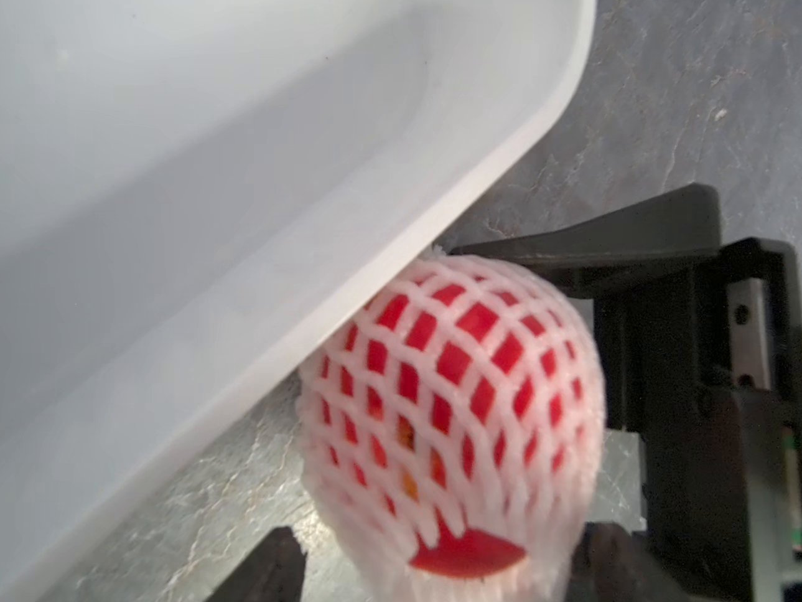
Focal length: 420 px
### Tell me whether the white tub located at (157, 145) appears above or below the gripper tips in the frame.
above

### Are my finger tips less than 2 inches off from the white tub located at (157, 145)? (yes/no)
no

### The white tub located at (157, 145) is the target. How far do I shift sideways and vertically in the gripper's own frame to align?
3.1 inches left and 2.9 inches up

